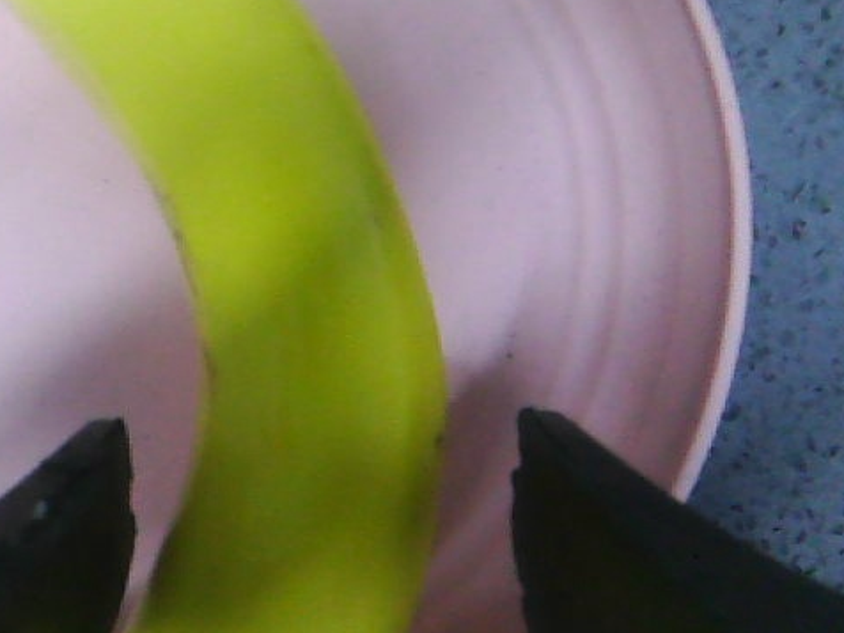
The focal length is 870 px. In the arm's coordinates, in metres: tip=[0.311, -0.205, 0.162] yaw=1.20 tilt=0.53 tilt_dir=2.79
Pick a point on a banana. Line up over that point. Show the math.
Banana: at (284, 591)
Going straight down, the gripper lands at: (315, 519)
Offset right in the picture ~ -0.003 m
Offset up in the picture ~ -0.008 m
Picture right, in the arm's axes = (cos(yaw), sin(yaw)) = (cos(1.20), sin(1.20)) = (0.362, 0.932)
Picture up, in the arm's axes = (-sin(yaw), cos(yaw)) = (-0.932, 0.362)
Move = offset right * picture right + offset up * picture up = -0.003 * (0.362, 0.932) + (-0.008) * (-0.932, 0.362) = (0.006, -0.006) m
Goal = tip + move = (0.311, -0.205) + (0.006, -0.006) = (0.317, -0.211) m
Distance to move = sqrt(0.006**2 + (-0.006)**2) = 0.008 m
Already lined up (within 0.02 m)? 0.008 < 0.02, so yes
